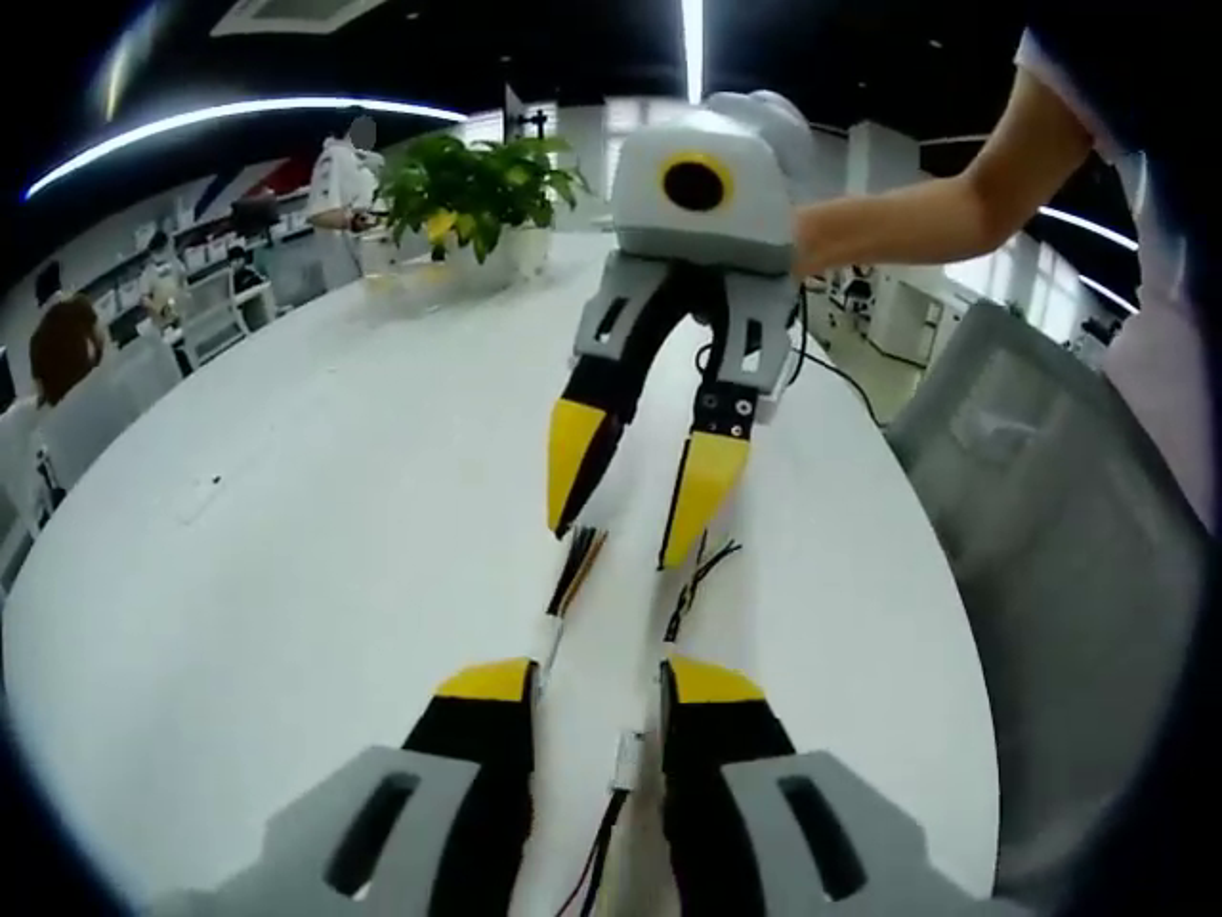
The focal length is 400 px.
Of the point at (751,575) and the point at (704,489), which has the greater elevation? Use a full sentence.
Of the point at (751,575) and the point at (704,489), the point at (704,489) is higher.

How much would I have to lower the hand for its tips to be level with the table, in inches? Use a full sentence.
The tool tip's height over the table is 1.8 in.

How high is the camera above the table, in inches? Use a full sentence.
The camera is 6.4 in above the table.

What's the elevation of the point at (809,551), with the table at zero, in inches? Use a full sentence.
Relative to the table, the height of the point at (809,551) is 0.0 in.

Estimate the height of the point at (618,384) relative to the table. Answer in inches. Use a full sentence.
The point at (618,384) is 3.8 in above the table.

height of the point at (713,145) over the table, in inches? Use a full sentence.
Measured up from the table, the point at (713,145) is at 7.5 in.

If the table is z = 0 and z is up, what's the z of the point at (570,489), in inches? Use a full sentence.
Relative to the table, the height of the point at (570,489) is 2.7 in.

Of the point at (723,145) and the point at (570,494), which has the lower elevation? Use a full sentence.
Of the point at (723,145) and the point at (570,494), the point at (570,494) is lower.

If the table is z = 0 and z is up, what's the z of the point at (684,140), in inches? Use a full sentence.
Relative to the table, the height of the point at (684,140) is 7.5 in.

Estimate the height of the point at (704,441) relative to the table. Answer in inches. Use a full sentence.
Relative to the table, the height of the point at (704,441) is 3.5 in.

